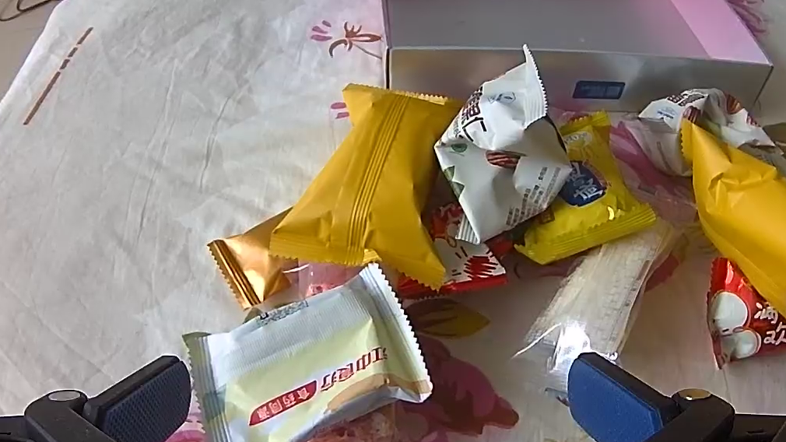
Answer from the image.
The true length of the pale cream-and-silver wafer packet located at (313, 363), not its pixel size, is 9 centimetres.
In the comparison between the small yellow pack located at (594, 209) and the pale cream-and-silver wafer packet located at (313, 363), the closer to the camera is the pale cream-and-silver wafer packet.
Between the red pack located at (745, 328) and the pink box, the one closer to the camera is the red pack.
